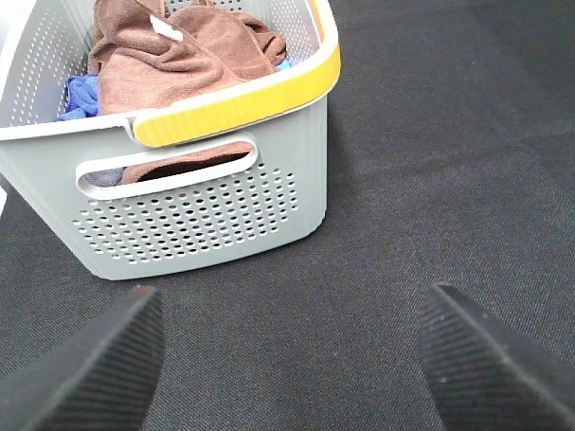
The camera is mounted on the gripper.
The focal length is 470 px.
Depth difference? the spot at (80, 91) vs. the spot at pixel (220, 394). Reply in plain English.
From the viewpoint, the spot at (80, 91) is farther than the spot at pixel (220, 394) by approximately 121 mm.
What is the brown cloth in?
The grey plastic basket.
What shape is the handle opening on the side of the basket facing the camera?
It is a long, narrow slot with rounded ends.
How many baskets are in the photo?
There is one basket.
